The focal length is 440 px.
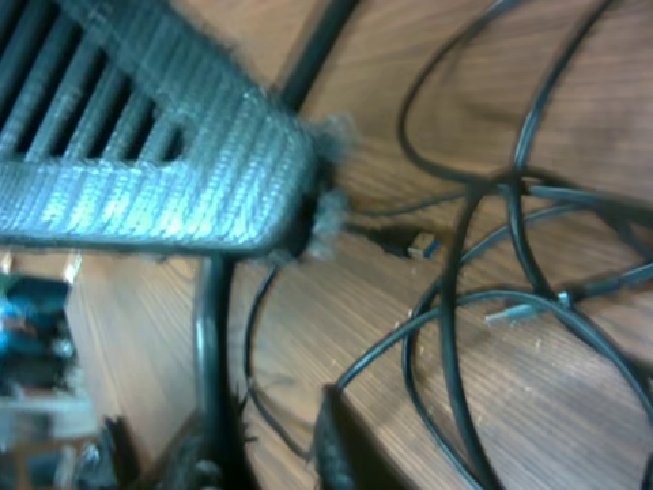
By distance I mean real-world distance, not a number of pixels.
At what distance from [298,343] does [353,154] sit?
0.13 m

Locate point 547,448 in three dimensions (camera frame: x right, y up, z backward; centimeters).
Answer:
(8.6, -8.0, -18.0)

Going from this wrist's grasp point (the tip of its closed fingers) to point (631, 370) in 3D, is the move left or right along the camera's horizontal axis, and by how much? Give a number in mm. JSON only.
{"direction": "right", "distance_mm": 116}

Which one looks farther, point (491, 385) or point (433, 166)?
point (433, 166)

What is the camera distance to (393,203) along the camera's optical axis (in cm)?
26.3

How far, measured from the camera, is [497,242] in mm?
213

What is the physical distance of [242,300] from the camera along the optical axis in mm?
358

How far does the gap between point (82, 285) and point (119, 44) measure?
0.81 metres

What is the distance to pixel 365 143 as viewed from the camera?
29.2cm

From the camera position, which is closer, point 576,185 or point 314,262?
point 576,185

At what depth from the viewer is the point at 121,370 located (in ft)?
1.71

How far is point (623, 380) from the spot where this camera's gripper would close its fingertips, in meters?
0.14

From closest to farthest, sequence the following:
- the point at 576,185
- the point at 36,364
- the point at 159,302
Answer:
the point at 576,185, the point at 159,302, the point at 36,364

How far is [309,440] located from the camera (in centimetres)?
27.2

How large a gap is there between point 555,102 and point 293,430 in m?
0.23

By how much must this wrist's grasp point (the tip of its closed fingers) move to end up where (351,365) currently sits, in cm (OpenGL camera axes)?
(2.3, -3.6, -16.6)

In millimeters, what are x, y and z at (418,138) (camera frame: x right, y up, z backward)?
(53, 62, -261)

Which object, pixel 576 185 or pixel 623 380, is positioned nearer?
pixel 623 380

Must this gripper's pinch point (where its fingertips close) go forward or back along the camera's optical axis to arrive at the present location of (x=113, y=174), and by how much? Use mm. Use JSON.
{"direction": "back", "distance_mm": 43}

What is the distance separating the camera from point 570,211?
0.19 m

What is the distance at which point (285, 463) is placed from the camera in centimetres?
28.3

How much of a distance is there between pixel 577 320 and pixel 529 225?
4.6 centimetres

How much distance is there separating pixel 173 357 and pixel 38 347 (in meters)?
3.65

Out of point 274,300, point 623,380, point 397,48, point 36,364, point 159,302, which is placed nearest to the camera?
point 623,380

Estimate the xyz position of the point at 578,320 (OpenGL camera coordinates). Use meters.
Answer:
(0.097, -0.029, -0.178)

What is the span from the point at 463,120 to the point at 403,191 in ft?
0.16

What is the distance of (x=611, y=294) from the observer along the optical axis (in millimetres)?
176
